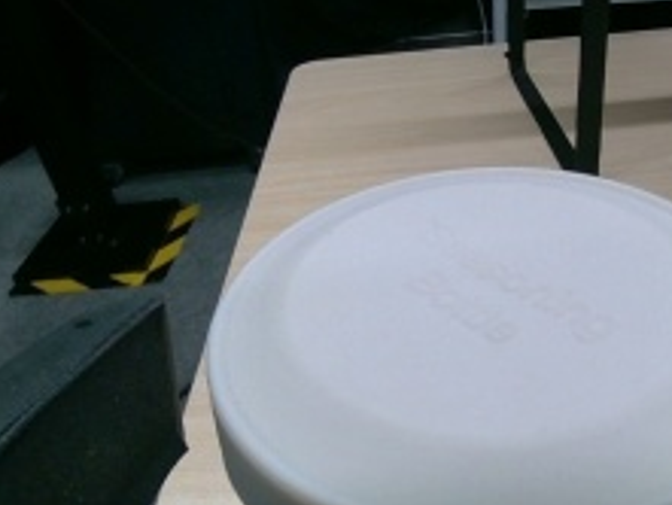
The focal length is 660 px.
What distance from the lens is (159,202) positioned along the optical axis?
5.841 feet

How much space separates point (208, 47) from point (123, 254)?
0.529 metres

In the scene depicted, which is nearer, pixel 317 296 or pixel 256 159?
pixel 317 296

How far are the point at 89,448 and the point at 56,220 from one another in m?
1.740

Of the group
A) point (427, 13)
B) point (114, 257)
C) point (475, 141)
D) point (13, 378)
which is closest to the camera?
point (13, 378)

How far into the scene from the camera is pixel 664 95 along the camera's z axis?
0.462 meters

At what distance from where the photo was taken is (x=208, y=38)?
5.414ft

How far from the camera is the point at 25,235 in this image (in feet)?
5.837

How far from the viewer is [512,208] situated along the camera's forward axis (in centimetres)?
12.7

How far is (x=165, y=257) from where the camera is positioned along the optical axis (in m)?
1.596

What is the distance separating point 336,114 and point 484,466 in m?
0.446

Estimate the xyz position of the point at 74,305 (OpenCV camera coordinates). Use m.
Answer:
(-0.545, 0.116, 1.495)

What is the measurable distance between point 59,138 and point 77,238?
0.879 ft

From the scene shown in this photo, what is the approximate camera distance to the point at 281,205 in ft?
1.310

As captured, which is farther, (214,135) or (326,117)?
(214,135)

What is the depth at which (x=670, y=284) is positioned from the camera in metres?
0.102

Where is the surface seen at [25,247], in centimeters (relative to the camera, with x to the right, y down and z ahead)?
(-73.9, -0.7, 173.2)

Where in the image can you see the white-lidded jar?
[497, 378]
